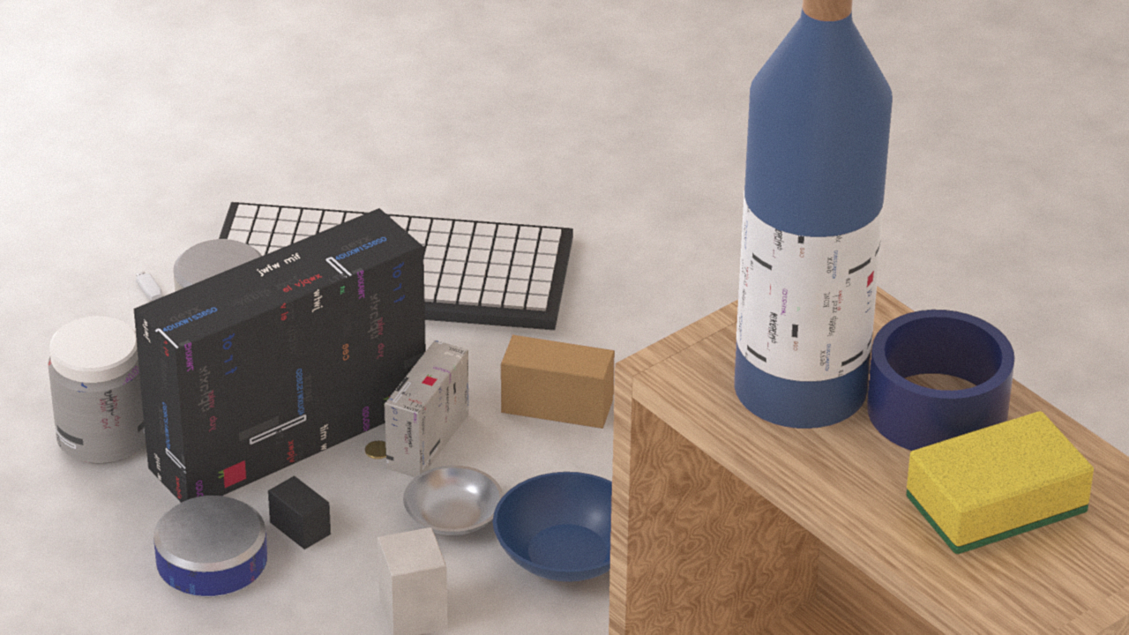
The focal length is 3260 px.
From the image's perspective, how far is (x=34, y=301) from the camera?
2750 mm

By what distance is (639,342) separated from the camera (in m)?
2.713

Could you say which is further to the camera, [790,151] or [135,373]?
[135,373]

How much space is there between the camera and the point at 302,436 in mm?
2575

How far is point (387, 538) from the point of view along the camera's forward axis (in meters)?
2.422

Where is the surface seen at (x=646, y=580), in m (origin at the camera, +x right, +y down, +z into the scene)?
(0.057, 0.185, 2.284)

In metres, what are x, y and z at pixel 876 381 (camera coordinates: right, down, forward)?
(0.201, 0.041, 2.096)

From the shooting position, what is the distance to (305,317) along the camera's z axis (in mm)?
2508

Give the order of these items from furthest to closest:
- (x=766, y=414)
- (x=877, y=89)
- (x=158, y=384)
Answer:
1. (x=158, y=384)
2. (x=766, y=414)
3. (x=877, y=89)

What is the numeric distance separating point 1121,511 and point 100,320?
0.892 m

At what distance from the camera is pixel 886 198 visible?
9.437 ft

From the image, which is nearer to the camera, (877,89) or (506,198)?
(877,89)

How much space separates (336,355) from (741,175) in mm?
511

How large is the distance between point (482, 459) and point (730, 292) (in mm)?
302

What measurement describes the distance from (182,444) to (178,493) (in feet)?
0.199

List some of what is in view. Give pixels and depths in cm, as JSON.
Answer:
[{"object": "block", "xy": [299, 512], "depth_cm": 248.9}]

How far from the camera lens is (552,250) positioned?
2.784 metres

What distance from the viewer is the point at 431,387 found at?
2.556 m
